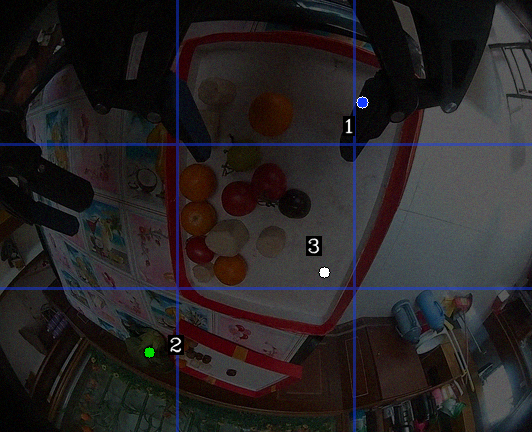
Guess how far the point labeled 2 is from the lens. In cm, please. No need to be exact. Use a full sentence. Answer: The depth of the point labeled 2 is 30cm.
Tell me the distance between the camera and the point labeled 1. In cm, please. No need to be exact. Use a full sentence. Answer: In camera coordinates, the point labeled 1 has a depth of 7cm.
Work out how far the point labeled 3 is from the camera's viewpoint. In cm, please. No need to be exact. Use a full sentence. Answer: From the lens, the point labeled 3 is about 22cm away.
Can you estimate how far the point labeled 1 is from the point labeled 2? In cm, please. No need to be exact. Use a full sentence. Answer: The point labeled 2 and the point labeled 1 are 52cm apart.
